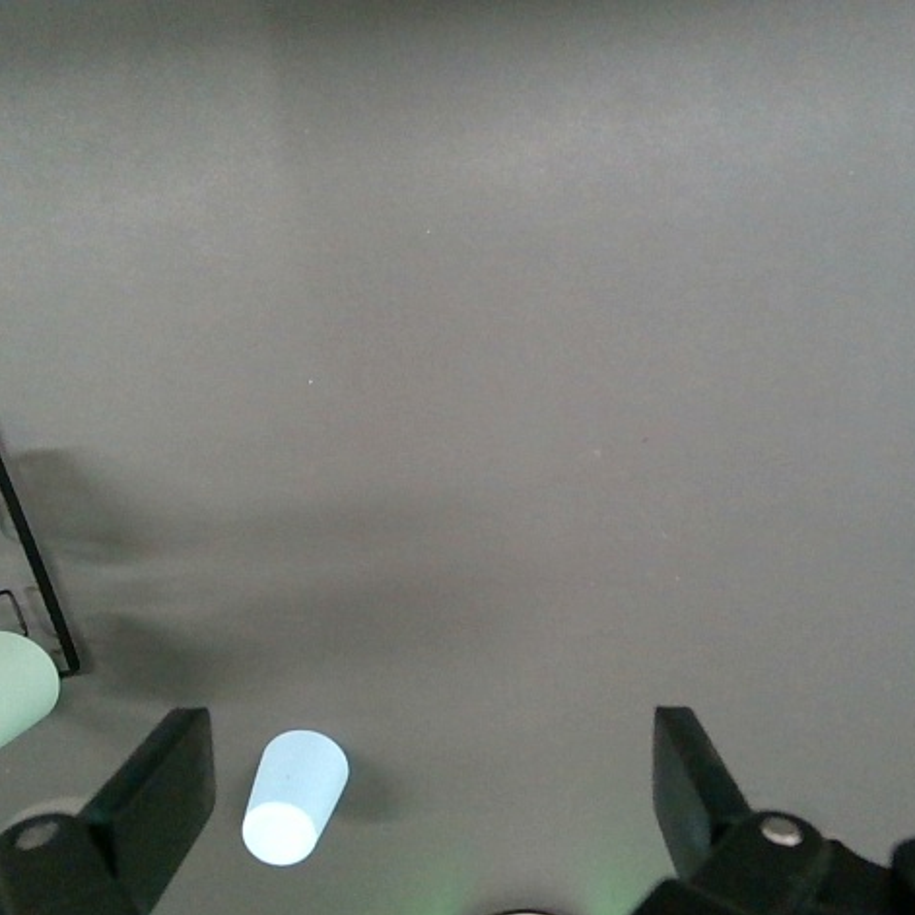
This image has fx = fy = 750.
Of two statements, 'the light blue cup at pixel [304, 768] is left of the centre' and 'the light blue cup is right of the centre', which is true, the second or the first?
The first.

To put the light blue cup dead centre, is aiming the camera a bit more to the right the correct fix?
No.

